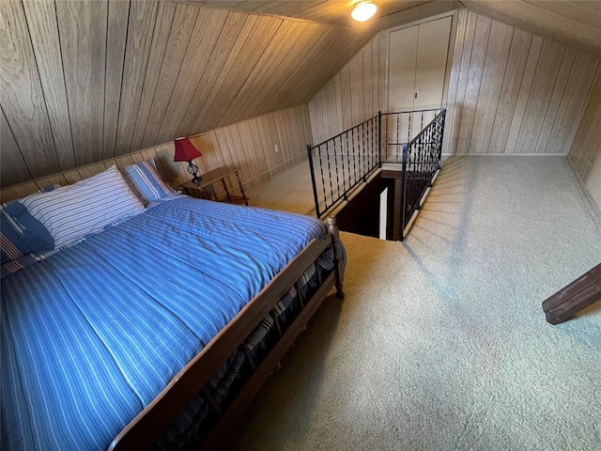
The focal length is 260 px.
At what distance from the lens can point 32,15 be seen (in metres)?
1.18

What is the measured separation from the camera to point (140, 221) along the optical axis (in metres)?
1.92

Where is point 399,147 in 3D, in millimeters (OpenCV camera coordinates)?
(1664, -1317, 4297)

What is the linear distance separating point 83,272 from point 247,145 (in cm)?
279

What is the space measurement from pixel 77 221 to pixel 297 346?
1.74 m

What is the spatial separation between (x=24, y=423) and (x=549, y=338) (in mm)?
2210

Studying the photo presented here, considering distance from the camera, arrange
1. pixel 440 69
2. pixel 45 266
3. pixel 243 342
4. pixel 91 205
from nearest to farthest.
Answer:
pixel 243 342, pixel 45 266, pixel 91 205, pixel 440 69

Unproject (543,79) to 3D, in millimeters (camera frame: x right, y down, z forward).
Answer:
(3016, -1814, 3180)

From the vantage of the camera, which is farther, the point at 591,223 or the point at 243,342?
the point at 591,223

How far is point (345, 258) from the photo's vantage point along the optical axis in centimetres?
170

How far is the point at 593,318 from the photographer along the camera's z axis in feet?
4.66

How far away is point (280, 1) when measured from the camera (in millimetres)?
1819

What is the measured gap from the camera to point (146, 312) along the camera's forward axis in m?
1.05

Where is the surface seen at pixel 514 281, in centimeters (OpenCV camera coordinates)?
(144, 38, 173)

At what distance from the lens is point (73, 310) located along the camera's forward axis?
1.15 m

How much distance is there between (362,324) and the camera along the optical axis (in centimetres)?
160

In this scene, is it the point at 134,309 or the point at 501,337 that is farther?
the point at 501,337

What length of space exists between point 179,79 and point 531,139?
14.4ft

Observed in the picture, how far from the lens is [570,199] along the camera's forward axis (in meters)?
2.46

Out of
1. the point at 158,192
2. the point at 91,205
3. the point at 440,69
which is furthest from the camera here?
the point at 440,69

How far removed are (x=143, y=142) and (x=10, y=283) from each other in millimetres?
1681

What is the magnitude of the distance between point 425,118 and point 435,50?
884 millimetres

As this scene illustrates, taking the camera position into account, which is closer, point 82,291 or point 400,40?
point 82,291
